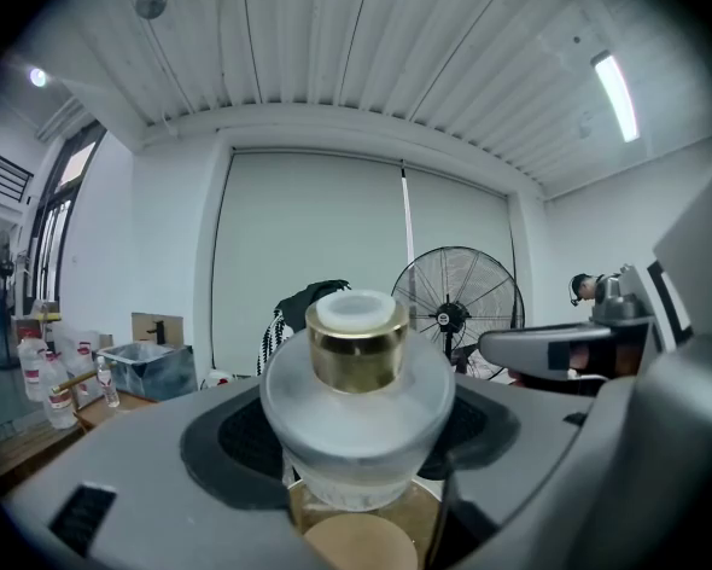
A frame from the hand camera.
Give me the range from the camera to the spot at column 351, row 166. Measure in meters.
1.56
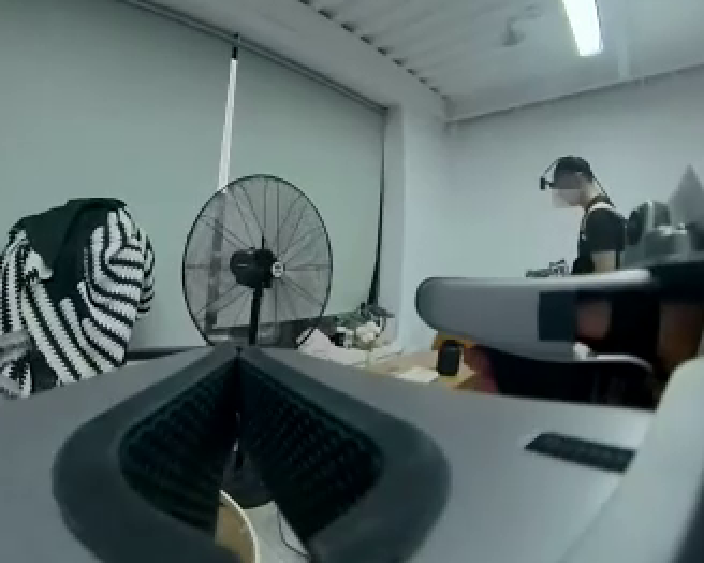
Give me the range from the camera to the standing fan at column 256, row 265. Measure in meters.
1.26
